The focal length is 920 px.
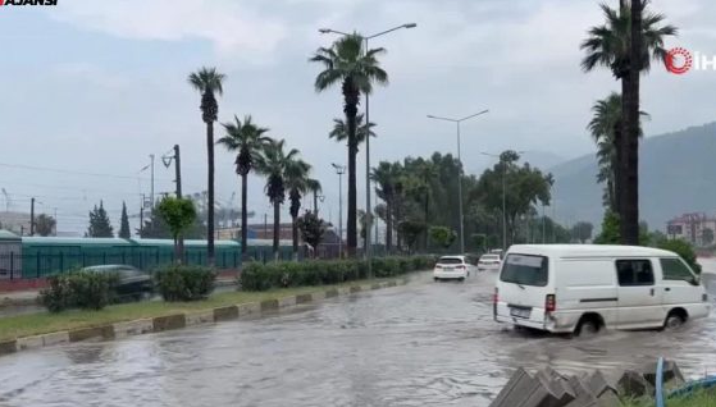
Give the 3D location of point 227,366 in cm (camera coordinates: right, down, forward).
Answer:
(-193, 241, 1357)

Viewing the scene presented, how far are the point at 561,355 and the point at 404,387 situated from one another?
3863 millimetres

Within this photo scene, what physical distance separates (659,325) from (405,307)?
10.2 metres

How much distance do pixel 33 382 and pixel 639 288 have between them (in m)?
10.7

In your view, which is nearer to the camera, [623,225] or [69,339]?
[69,339]

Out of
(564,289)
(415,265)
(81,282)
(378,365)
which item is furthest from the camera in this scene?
(415,265)

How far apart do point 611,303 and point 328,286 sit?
2340cm

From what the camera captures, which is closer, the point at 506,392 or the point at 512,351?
the point at 506,392

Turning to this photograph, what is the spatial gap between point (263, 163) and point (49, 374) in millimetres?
53987

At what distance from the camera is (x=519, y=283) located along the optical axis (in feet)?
56.0

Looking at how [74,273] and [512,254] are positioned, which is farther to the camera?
[74,273]

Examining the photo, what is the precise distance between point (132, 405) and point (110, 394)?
901 mm

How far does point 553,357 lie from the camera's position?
13.9 metres

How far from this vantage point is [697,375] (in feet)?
37.4

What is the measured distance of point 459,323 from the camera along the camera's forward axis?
20.6 meters

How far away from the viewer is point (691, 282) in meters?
17.9

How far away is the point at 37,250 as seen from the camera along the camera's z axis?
45.6 meters

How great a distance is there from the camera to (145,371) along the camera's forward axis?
43.4ft

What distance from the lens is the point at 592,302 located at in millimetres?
16431

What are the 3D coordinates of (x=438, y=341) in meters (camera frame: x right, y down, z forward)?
(1.48, 2.53, 16.88)

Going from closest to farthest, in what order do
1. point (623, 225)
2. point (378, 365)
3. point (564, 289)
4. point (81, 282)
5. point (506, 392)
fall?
1. point (506, 392)
2. point (378, 365)
3. point (564, 289)
4. point (81, 282)
5. point (623, 225)

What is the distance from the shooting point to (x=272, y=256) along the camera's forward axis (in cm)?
7180

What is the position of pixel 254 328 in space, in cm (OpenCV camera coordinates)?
(-232, 279, 2055)
